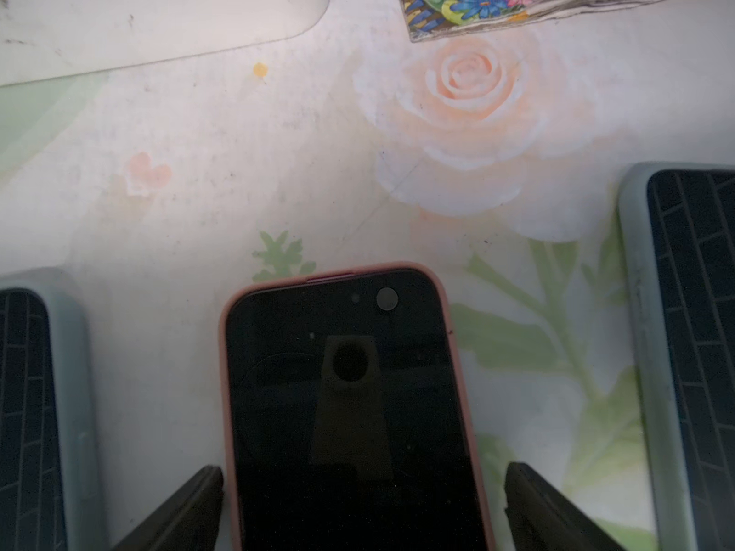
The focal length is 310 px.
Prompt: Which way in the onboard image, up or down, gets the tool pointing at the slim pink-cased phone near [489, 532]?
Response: down

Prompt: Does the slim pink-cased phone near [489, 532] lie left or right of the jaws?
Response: right

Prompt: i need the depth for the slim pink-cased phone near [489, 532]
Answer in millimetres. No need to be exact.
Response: about 90 mm

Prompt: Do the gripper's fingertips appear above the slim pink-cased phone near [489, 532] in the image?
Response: yes

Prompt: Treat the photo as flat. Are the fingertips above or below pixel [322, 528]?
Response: above

